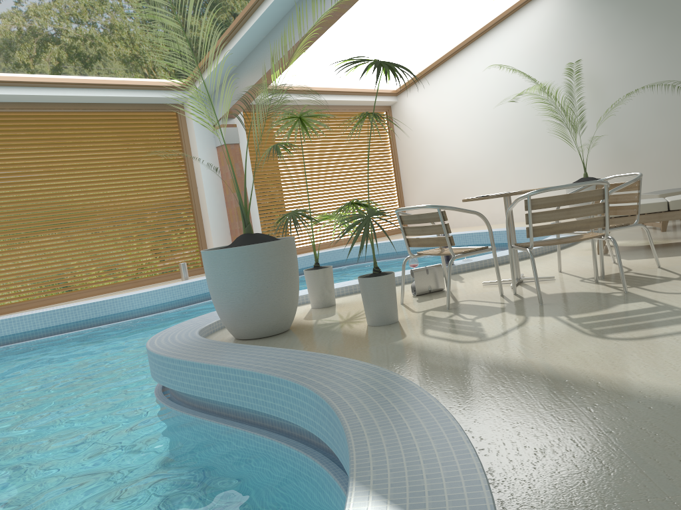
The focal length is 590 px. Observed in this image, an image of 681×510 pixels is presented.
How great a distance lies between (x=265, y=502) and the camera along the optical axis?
2218 mm

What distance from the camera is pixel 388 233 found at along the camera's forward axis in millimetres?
13595

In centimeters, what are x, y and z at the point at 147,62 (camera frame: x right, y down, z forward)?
(-621, -621, 1902)

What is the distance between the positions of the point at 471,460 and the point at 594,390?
830 millimetres

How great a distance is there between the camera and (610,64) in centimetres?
1007

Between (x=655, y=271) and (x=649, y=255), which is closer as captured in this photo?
(x=655, y=271)

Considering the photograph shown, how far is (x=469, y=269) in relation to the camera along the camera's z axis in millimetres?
5809

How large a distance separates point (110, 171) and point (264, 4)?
3720 millimetres

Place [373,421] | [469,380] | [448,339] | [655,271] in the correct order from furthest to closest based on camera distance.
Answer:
[655,271] > [448,339] > [469,380] > [373,421]

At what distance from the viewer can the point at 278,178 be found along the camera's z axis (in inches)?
469

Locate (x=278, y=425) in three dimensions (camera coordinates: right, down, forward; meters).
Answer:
(-0.31, 0.85, 2.94)

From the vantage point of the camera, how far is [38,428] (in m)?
3.58

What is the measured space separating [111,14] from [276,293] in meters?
17.6

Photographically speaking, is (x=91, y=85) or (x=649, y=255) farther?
(x=91, y=85)

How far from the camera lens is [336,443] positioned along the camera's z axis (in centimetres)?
218

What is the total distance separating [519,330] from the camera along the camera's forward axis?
3.19 m

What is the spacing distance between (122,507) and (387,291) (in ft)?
6.64

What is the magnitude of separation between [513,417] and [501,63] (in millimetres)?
10802

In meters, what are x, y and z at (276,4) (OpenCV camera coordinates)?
(-0.88, -3.48, 8.19)

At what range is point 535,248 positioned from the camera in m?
6.20

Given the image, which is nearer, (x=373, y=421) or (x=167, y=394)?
(x=373, y=421)

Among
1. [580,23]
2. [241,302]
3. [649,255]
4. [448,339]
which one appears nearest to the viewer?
[448,339]

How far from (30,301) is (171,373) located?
6179mm
